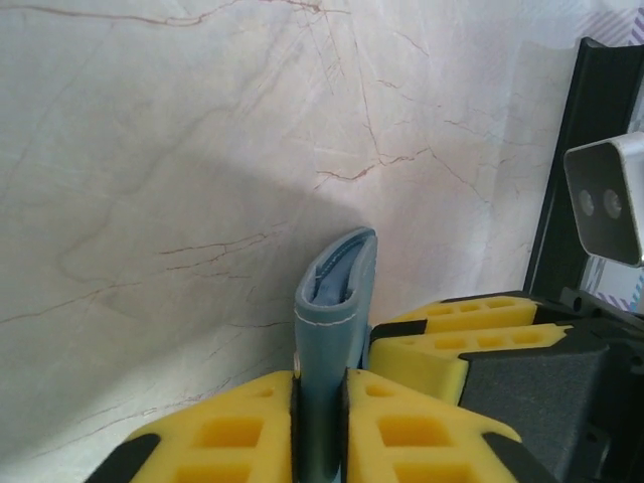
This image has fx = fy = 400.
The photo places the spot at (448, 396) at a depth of 11.4 cm.
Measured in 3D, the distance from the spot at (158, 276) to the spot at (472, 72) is 16.3 cm.
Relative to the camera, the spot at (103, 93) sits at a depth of 7.3 cm.
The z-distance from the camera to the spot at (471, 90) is 18.3 cm.
